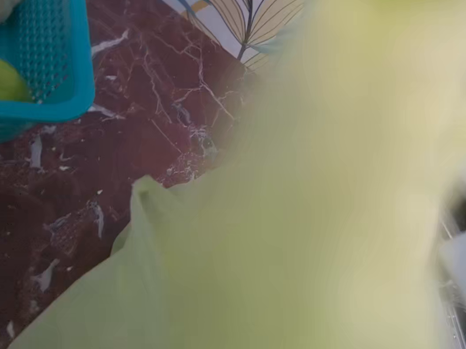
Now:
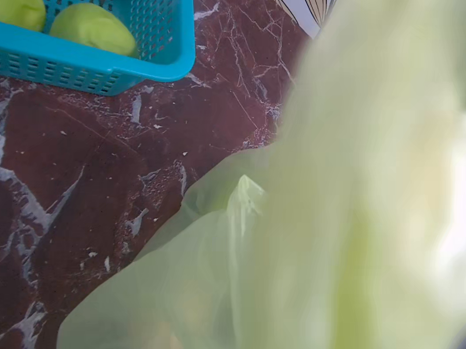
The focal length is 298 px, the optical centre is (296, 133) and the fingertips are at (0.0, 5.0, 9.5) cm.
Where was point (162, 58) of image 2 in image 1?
[57, 96]
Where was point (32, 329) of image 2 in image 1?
out of view
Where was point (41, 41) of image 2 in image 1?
out of view
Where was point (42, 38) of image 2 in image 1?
out of view
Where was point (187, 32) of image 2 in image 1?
[83, 66]
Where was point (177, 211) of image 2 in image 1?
[98, 256]
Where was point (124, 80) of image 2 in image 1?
[14, 124]
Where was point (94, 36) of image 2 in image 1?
out of view
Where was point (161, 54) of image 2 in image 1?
[57, 92]
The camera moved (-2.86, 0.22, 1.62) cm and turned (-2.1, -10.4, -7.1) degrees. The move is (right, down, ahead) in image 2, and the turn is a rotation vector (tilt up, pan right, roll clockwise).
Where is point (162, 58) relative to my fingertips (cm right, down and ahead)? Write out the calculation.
Same point in image 1: (57, 96)
Lens distortion: small
Corrected for the turn = (57, 96) rotated by (2.1, 10.4, 7.1) degrees = (140, 67)
Parallax in x = 140 − 162 = -22 px
Pixels from centre = 140 − 296 = -156 px
Depth = (focal length × move right − pixels from centre × move ahead) / parallax = (298 × (-2.86) − (-156) × 1.62) / (-22) = (-852.28 − (-252.72)) / (-22) = -599.56 / (-22) = 27.3 cm
Right of the camera ≈ -12.2 cm
Down from the camera ≈ -6.4 cm
Offset = (right, down, depth) − fingertips = (-12.2, -6.4, 27.3) − (0.0, 5.0, 9.5) = (-12.2, -11.4, 17.8) cm
Between the fingers? no
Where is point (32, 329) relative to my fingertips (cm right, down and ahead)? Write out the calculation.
Same point in image 1: out of view, so can't triangulate
Depth by eye ≈ 21.2 cm
Right of the camera ≈ -18.9 cm
Down from the camera ≈ 13.1 cm
Offset = (right, down, depth) − fingertips = (-18.9, 13.1, 21.2) − (0.0, 5.0, 9.5) = (-18.9, 8.1, 11.7) cm
Between the fingers? no
